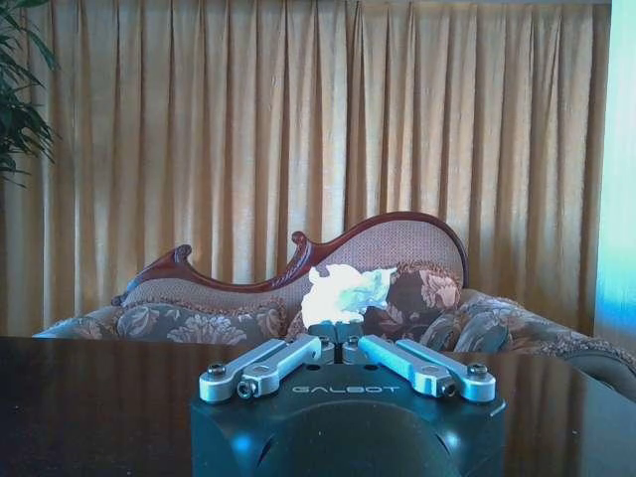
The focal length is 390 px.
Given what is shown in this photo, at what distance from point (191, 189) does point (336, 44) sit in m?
1.250

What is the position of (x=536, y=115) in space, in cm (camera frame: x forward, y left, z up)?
(239.4, -137.9, 77.6)

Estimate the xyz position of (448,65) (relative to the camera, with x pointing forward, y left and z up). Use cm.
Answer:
(238.7, -83.4, 108.5)

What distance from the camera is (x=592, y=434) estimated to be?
0.433 m

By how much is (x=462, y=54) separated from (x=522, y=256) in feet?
4.292

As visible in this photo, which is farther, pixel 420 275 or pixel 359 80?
pixel 359 80

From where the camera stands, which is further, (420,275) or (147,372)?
(420,275)

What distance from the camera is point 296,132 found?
7.813 feet

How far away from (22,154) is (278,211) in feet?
5.344

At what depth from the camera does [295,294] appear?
5.972 feet

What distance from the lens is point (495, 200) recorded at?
7.930ft

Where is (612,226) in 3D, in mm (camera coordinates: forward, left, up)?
(1904, -1477, 73)

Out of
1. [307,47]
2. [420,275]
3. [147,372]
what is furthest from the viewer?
[307,47]

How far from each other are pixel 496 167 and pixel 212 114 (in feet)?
5.863

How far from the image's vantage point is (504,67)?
2.383 metres

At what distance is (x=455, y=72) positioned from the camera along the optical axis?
7.836 feet

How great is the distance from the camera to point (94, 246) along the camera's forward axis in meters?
2.450

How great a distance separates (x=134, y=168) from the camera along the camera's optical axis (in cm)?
241.7

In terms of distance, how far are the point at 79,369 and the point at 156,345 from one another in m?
0.127

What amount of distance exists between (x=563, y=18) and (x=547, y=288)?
5.479ft

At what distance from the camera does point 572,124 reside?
2.387 m

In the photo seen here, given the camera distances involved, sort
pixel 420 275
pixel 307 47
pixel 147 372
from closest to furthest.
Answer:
1. pixel 147 372
2. pixel 420 275
3. pixel 307 47

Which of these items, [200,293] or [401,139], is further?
[401,139]
